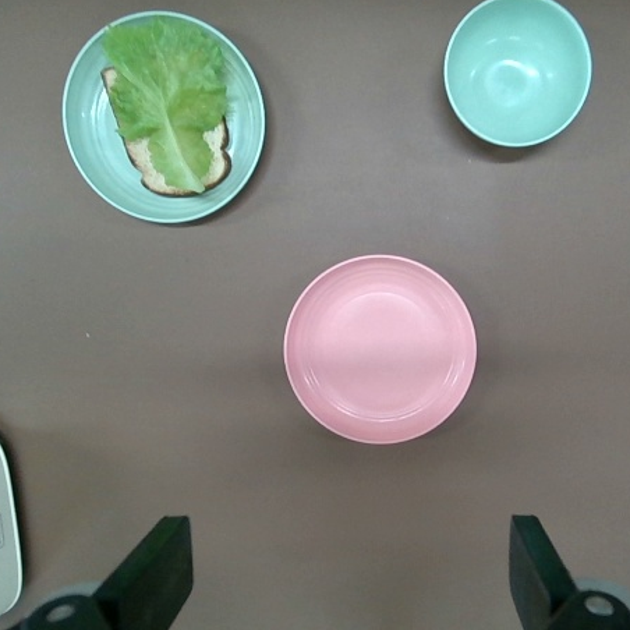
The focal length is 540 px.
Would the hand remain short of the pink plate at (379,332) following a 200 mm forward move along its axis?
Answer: Yes.
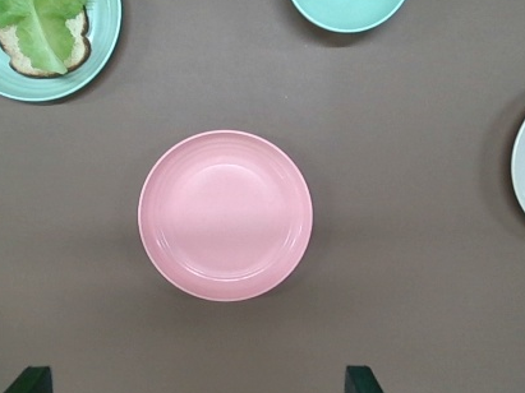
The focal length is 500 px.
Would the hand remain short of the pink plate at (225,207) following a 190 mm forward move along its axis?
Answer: Yes.
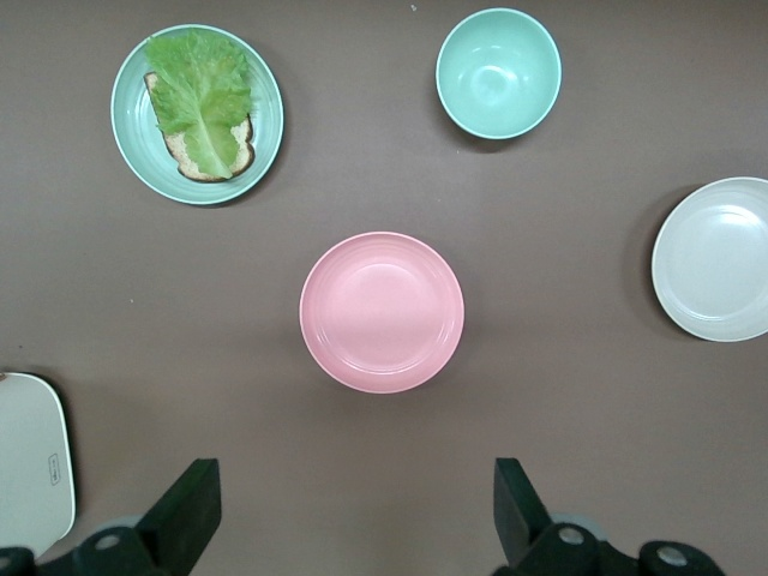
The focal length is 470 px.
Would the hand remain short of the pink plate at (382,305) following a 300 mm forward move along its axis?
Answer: Yes.
